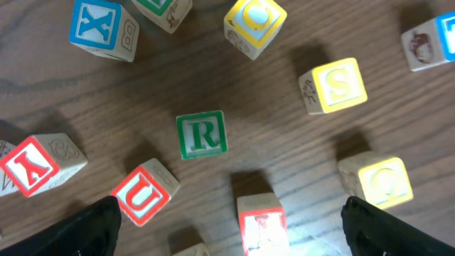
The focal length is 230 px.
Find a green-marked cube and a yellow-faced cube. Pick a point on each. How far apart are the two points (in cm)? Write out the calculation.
Green-marked cube: pixel (202, 138), depth ≈ 14.8 cm
Yellow-faced cube: pixel (330, 84), depth ≈ 14.7 cm
Difference across the image ≈ 8.8 cm
Depth difference = 14.8 - 14.7 = 0.1 cm
Straight-line distance = √(difference across the image² + depth difference²) = √(8.8² + 0.1²) = 8.8 cm
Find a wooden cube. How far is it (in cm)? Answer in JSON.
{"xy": [104, 27], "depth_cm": 14.6}
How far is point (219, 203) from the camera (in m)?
0.180
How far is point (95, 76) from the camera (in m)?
0.177
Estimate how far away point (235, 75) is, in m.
0.177
